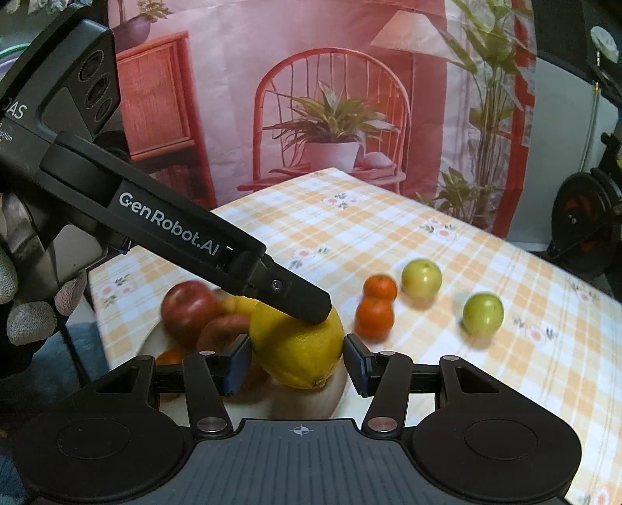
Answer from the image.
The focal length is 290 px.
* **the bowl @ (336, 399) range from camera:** 203 mm.
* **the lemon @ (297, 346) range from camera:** 130 mm.
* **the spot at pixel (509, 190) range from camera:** 777 mm.
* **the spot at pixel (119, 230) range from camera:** 71 mm.
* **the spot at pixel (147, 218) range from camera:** 75 mm.
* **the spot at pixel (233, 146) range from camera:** 661 mm.
